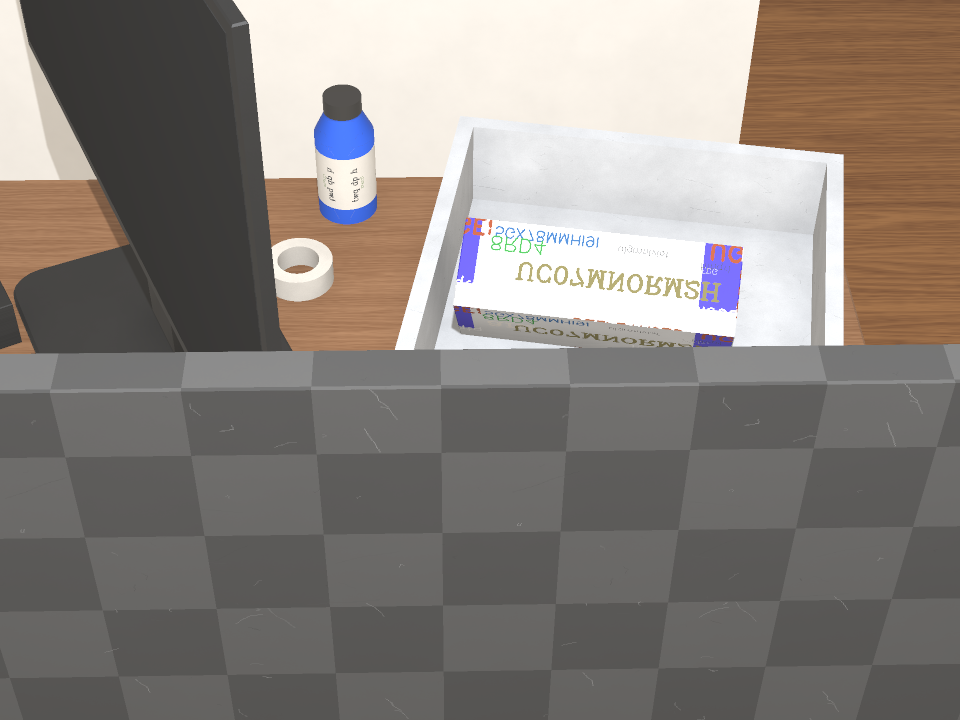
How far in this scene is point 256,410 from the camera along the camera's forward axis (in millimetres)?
593

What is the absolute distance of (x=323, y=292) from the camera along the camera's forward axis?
1.274 meters

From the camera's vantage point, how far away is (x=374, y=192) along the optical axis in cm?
133.2

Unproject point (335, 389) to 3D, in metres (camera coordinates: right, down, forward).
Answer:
(-0.051, 0.010, 0.587)

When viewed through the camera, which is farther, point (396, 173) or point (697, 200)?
point (396, 173)

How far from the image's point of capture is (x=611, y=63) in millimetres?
1735

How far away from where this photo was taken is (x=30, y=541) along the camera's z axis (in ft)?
2.100

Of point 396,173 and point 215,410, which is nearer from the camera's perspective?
point 215,410

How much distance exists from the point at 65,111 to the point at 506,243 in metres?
0.370

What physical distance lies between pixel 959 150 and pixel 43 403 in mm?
2308

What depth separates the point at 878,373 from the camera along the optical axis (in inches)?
23.43

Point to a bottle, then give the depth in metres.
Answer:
(345,157), 1.288 metres

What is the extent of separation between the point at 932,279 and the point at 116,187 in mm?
1582

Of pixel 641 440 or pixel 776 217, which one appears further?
pixel 776 217

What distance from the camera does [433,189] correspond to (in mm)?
1368

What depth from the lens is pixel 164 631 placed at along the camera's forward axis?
26.86 inches

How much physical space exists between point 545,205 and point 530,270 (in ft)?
0.596

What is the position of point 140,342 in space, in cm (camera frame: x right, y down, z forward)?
(-24.9, -1.3, 122.0)
